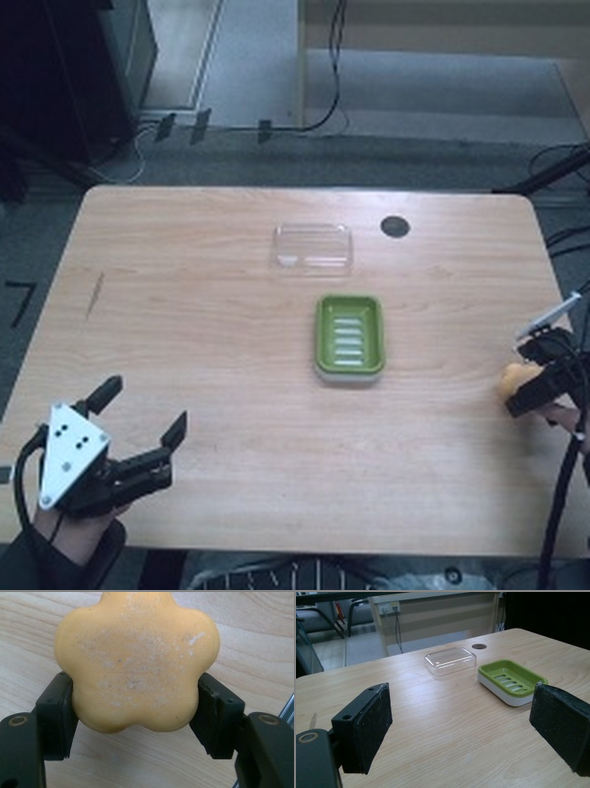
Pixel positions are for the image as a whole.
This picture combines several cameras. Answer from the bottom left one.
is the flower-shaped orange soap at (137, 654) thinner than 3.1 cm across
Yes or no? No.
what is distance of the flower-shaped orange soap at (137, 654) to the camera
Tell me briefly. I'd estimate 7.0 cm.
